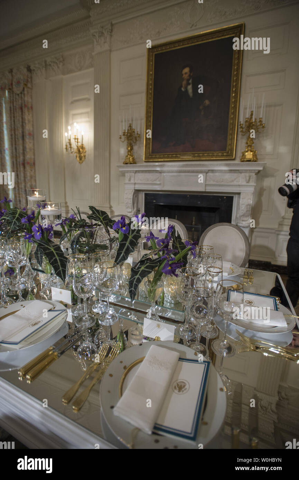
- How far off is the menu card at x=184, y=400 from whoever took this picture?
- 59.6 centimeters.
- Does a 10 centimeters opening suffice to grasp the white folded napkin at x=148, y=389 across its width?
- Yep.
- Work out how far the white folded napkin at x=148, y=389 is from the camera's viewpoint.
- 60.5 centimeters.
